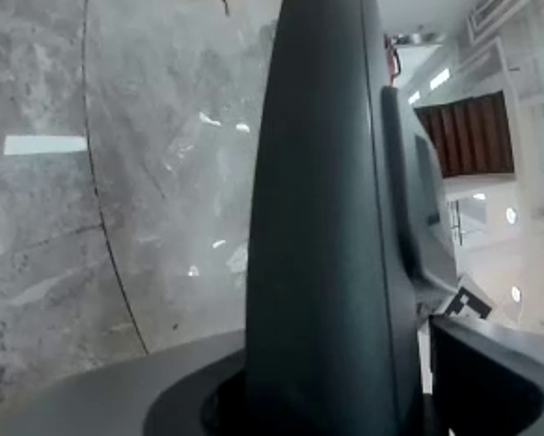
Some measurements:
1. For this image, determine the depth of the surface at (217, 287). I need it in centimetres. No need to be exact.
Close to 31 cm.
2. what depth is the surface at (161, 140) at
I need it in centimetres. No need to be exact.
The surface at (161, 140) sits about 25 cm away.
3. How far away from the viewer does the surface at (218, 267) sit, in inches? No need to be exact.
Close to 13 in.
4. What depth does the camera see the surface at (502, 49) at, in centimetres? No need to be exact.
Roughly 251 cm.
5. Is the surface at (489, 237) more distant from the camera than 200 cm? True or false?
true
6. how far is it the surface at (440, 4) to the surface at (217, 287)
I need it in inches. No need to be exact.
Estimated: 175 in.
